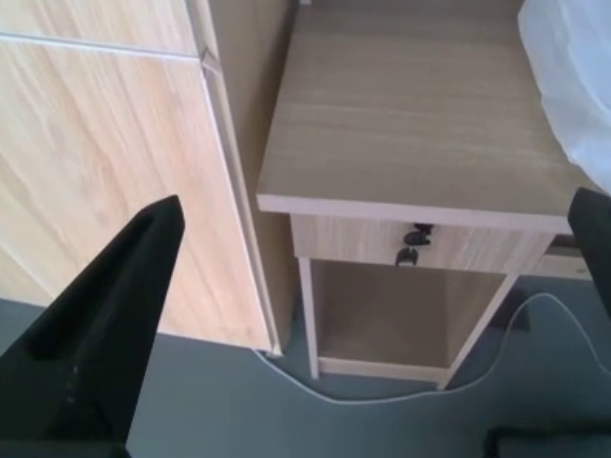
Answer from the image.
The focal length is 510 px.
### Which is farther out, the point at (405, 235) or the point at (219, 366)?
point at (219, 366)

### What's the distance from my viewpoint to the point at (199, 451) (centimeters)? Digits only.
102.6

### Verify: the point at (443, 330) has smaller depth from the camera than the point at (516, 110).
Nope.

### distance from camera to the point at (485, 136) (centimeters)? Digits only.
53.4

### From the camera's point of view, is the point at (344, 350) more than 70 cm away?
Yep.

